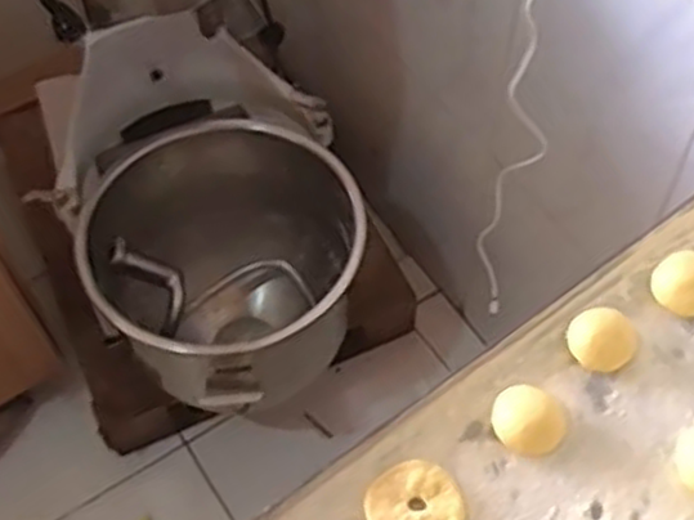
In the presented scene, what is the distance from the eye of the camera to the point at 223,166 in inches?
49.61

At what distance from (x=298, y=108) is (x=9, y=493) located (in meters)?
0.690

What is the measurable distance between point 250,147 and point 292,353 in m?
0.285

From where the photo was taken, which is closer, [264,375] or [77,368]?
[264,375]

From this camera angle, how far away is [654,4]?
790mm

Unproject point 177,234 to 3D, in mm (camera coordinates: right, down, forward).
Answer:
(-237, -35, 1298)

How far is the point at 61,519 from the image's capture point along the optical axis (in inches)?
52.92

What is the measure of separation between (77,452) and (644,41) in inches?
38.50

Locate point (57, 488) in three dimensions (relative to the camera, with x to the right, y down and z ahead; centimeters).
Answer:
(-41.9, 33.1, 135.2)

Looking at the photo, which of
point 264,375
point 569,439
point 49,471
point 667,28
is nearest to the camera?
point 569,439

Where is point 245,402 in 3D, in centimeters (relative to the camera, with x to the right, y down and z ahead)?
(-11.8, 16.5, 107.9)

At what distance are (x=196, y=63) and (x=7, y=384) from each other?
0.523 metres

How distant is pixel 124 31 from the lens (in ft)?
4.011

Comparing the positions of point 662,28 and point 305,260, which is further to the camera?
point 305,260

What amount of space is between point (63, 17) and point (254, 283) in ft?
1.539

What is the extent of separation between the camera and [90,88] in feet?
4.245

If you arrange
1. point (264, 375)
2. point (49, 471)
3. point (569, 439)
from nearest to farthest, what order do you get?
1. point (569, 439)
2. point (264, 375)
3. point (49, 471)

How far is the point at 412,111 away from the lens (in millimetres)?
1338

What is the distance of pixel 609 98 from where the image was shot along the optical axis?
0.915m

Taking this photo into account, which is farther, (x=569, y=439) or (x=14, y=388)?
(x=14, y=388)

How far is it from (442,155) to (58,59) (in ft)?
2.507

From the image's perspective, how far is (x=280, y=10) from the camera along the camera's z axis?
5.344 ft

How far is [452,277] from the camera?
4.675 feet
